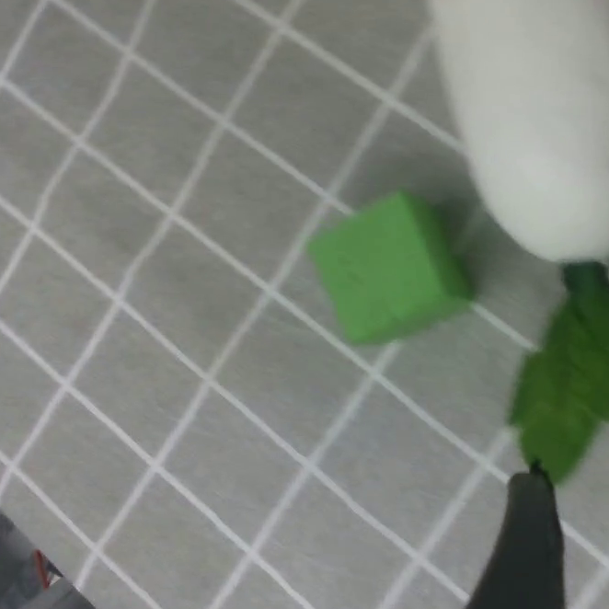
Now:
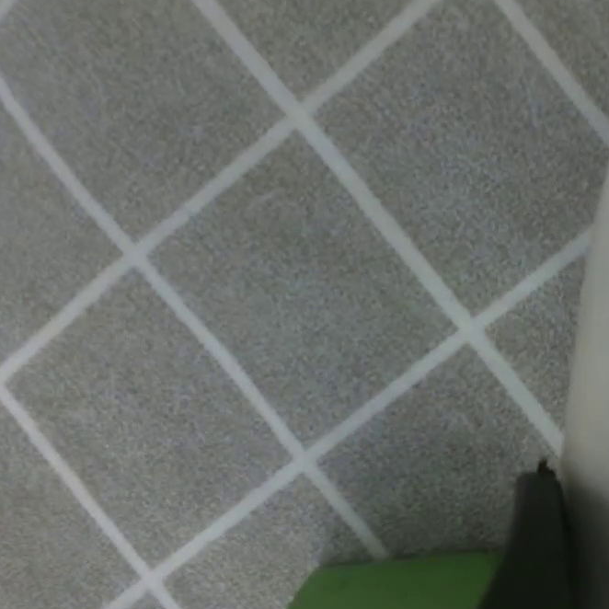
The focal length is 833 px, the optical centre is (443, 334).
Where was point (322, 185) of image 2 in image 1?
[301, 55]
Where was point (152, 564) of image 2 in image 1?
[265, 282]
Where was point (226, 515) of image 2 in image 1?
[296, 241]
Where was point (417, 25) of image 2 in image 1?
out of view
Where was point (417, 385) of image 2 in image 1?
[372, 136]
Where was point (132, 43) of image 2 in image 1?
[198, 23]
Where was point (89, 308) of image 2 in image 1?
[205, 160]
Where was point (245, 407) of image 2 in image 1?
[291, 181]
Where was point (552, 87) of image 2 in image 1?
out of view
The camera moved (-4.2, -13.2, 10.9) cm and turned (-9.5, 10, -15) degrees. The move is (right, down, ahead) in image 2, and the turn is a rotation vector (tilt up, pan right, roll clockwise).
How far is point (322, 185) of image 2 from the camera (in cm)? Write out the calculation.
Match in image 1: (301, 55)
Lens distortion: small
With the camera's turn undone = (301, 55) rotated by (9.5, -10, 15) degrees = (237, -175)
Shift in y = -175 - 185 = -360 px
Pixels from centre = -175 - 334 = -509 px
Depth = (focal length * move down - pixels from centre * move ahead) / shift = (833 * (-13.2) - (-509) * 10.9) / (-360) = (-10995.6 - (-5548.1)) / (-360) = -5447.5 / (-360) = 15.1 cm
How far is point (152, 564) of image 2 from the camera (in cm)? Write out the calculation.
Match in image 1: (265, 282)
Lens distortion: small
With the camera's turn undone = (265, 282) rotated by (9.5, -10, 15) degrees = (140, 66)
Shift in y = 66 - 564 = -498 px
Pixels from centre = 66 - 334 = -268 px
Depth = (focal length * move down - pixels from centre * move ahead) / shift = (833 * (-13.2) - (-268) * 10.9) / (-498) = (-10995.6 - (-2921.2)) / (-498) = -8074.4 / (-498) = 16.2 cm
